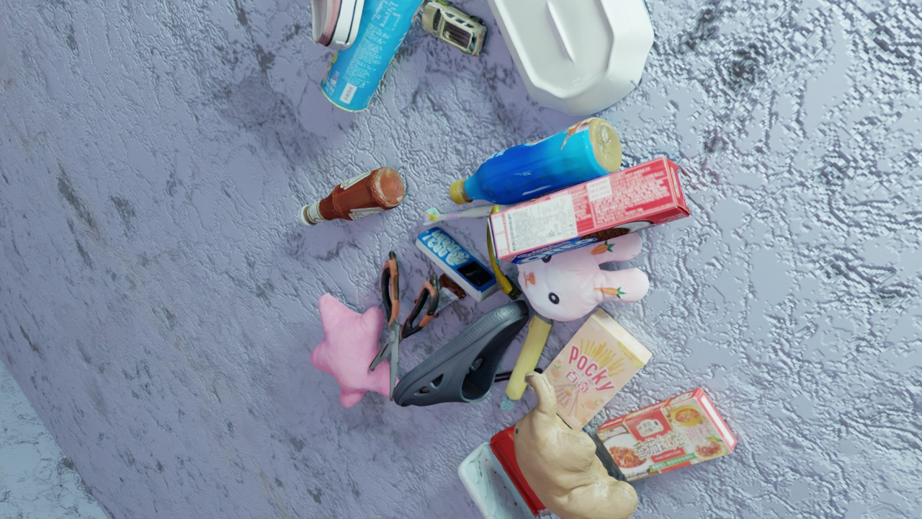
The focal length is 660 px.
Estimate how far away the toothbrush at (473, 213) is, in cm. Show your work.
Opposite edges: (424, 218), (512, 205)
Physical size across the view ≈ 11.5 cm
Size in pixels = sqrt((512 - 424)^2 + (218 - 205)^2) = 89 px
Depth = focal length * physical size / size in pixels = 660 * 11.5 / 89 = 85.3 cm
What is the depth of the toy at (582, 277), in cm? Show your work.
Opposite edges: (517, 282), (642, 246)
Physical size across the view ≈ 15.0 cm
Size in pixels = sqrt((642 - 517)^2 + (282 - 246)^2) = 130 px
Depth = focal length * physical size / size in pixels = 660 * 15.0 / 130 = 76.2 cm
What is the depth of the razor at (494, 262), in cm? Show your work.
Opposite edges: (492, 206), (514, 299)
Physical size across the view ≈ 11.8 cm
Size in pixels = sqrt((514 - 492)^2 + (299 - 206)^2) = 96 px
Depth = focal length * physical size / size in pixels = 660 * 11.8 / 96 = 81.1 cm
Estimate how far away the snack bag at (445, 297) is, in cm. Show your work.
Opposite edges: (435, 313), (465, 293)
Physical size across the view ≈ 5.1 cm
Size in pixels = sqrt((465 - 435)^2 + (313 - 293)^2) = 36 px
Depth = focal length * physical size / size in pixels = 660 * 5.1 / 36 = 93.5 cm
